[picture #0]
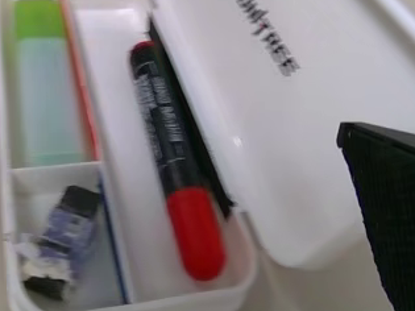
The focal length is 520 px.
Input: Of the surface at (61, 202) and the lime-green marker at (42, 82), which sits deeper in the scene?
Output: The lime-green marker at (42, 82).
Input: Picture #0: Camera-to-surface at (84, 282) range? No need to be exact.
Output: 185 mm.
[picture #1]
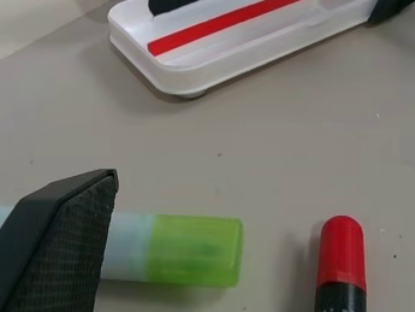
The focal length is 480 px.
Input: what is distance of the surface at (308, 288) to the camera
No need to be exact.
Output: 174 mm.
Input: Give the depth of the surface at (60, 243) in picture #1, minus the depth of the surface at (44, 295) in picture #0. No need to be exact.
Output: -103 mm.
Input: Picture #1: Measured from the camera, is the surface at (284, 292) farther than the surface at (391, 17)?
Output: No.
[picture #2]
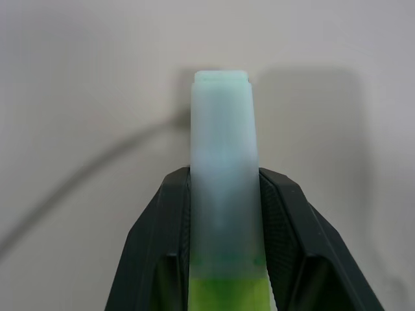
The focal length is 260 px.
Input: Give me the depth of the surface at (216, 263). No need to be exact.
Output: 78 mm.
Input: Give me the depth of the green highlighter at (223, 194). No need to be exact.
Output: 83 mm.
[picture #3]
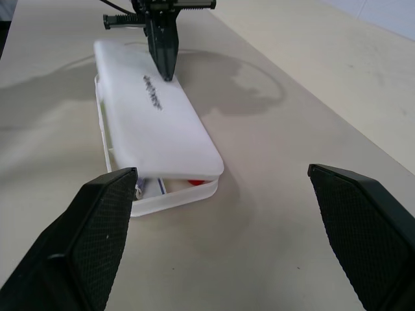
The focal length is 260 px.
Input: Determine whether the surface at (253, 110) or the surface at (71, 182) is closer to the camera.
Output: The surface at (71, 182).
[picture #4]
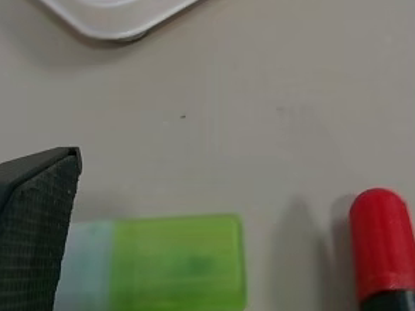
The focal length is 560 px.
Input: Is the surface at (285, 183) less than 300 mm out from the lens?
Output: Yes.
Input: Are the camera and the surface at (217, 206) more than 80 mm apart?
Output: Yes.
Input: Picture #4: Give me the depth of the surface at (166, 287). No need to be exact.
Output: 135 mm.
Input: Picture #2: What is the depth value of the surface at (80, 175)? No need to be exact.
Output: 103 mm.
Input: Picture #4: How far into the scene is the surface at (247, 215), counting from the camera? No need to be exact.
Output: 163 mm.
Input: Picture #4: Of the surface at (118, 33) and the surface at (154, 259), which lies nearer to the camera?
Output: The surface at (154, 259).
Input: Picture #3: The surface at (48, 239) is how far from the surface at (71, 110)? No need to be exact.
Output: 254 mm.
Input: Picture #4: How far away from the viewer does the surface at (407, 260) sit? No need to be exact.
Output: 138 mm.
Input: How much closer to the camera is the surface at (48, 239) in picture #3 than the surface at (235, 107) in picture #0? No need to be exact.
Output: 166 mm.
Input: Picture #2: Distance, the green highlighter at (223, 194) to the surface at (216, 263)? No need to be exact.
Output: 21 mm.
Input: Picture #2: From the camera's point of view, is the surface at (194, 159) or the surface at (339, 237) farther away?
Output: The surface at (194, 159).
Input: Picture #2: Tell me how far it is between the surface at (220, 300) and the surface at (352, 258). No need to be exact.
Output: 40 mm.
